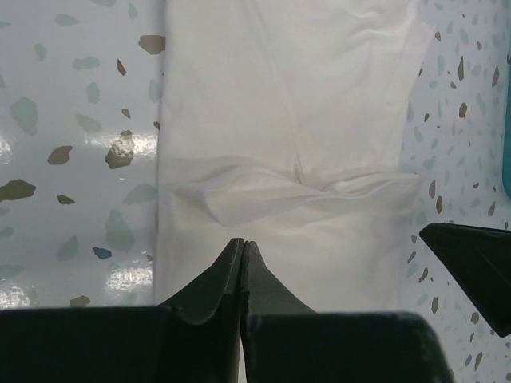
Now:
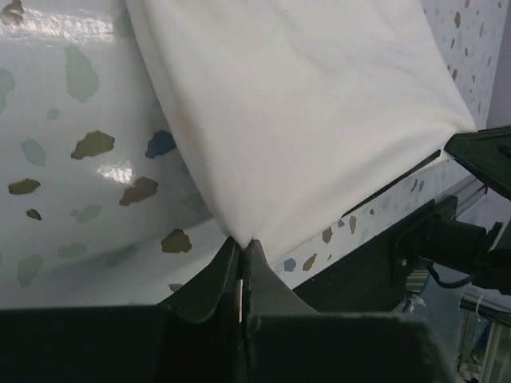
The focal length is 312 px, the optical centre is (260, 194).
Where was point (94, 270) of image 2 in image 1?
out of view
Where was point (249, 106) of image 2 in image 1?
out of view
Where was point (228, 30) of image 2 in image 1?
out of view
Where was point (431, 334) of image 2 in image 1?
on the gripper
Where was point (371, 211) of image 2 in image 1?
out of view
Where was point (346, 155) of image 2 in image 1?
out of view
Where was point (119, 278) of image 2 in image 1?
out of view
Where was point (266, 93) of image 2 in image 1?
out of view
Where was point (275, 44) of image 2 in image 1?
out of view
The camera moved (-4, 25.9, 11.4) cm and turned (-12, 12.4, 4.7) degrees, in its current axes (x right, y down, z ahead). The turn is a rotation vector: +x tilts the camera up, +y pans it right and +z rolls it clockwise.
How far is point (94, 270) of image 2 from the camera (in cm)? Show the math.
Same point in image 1: out of view, so can't triangulate
Depth ~ 15.1 cm
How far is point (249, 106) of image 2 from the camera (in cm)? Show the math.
Same point in image 1: out of view, so can't triangulate
Depth ~ 17.3 cm
